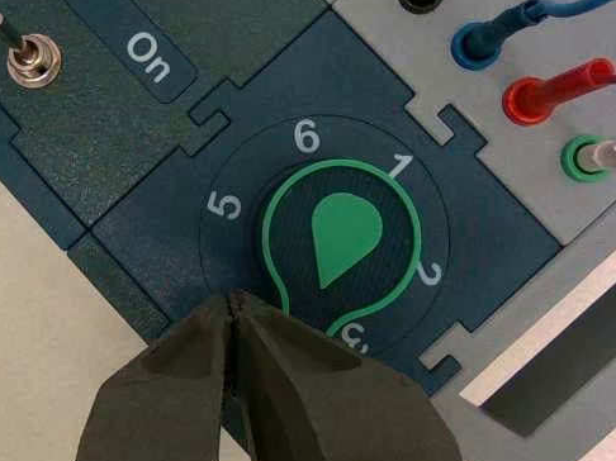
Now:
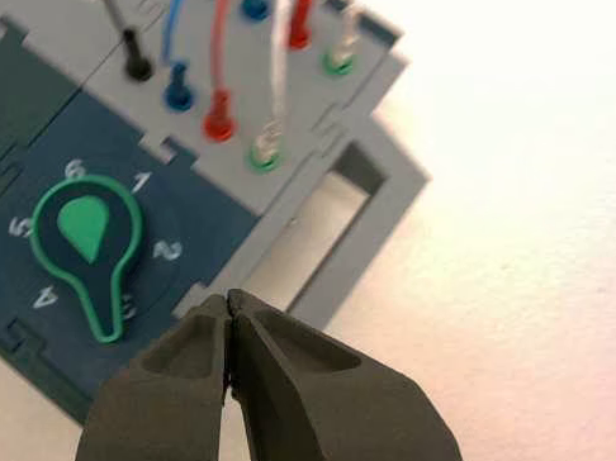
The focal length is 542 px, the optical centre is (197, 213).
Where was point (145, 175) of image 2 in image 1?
[407, 156]
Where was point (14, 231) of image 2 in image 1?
[214, 207]
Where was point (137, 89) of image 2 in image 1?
[411, 23]
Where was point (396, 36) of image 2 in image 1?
out of view
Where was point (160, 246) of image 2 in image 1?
[415, 263]
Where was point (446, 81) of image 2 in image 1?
out of view
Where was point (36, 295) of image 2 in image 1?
hidden
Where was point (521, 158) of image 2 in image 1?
out of view
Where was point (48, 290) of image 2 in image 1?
hidden
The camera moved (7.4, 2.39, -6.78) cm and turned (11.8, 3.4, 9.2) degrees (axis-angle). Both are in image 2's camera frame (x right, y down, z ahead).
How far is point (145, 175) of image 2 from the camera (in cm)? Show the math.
Match in image 1: (407, 156)
Lens distortion: small
With the camera's turn undone = (407, 156) rotated by (-11.8, -3.4, -9.2) degrees = (367, 238)
Parallax in x = 367 - 145 = 222 px
Pixels from centre = 367 - 197 = 170 px
Depth = (focal length * move right - pixels from centre * move ahead) / parallax = (542 * 7.4 - 170 * (-6.78)) / 222 = (4010.8 - (-1152.6)) / 222 = 5163.4 / 222 = 23.3 cm
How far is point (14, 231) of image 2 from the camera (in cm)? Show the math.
Match in image 1: (214, 207)
Lens distortion: small
With the camera's turn undone = (214, 207) rotated by (-11.8, -3.4, -9.2) degrees = (190, 319)
Parallax in x = 190 - 14 = 176 px
Pixels from centre = 190 - 197 = -7 px
Depth = (focal length * move right - pixels from centre * move ahead) / parallax = (542 * 7.4 - (-7) * (-6.78)) / 176 = (4010.8 - 47.46) / 176 = 3963.34 / 176 = 22.5 cm
